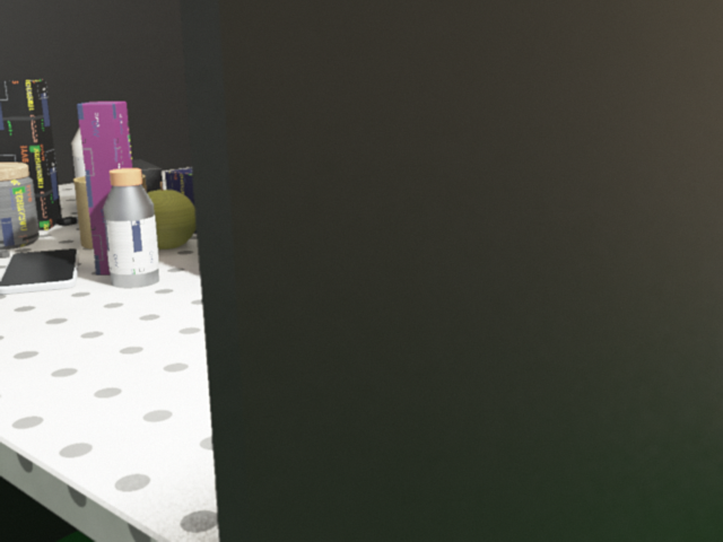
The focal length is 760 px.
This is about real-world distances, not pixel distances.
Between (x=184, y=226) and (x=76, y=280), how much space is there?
157 mm

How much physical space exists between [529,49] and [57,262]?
62.1 cm

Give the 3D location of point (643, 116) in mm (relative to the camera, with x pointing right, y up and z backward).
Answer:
(202, 110, -543)

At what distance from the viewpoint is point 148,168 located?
1144 mm

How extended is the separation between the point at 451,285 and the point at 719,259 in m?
0.500

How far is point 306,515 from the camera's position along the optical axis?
1.047 feet

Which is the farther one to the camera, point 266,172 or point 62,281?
point 62,281

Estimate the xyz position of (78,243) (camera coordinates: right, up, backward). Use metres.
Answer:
(-0.361, 0.035, -0.966)

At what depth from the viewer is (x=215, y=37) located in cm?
24.7

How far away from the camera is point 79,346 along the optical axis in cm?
61.1

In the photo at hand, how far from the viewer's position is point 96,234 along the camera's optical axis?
80.4cm

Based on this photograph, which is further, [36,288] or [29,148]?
[29,148]

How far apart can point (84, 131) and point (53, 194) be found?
1.087ft

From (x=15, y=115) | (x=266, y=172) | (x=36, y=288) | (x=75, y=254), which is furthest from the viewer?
(x=15, y=115)

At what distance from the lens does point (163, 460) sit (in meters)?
0.432

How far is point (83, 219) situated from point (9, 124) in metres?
0.192

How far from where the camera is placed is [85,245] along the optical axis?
940 millimetres

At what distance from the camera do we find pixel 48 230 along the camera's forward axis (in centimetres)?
104.2

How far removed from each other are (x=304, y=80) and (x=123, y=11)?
1362 millimetres

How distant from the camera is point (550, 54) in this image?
420mm

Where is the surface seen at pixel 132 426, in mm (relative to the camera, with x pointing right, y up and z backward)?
(-143, -97, -474)

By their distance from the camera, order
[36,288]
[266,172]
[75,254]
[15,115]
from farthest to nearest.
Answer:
[15,115] > [75,254] > [36,288] > [266,172]
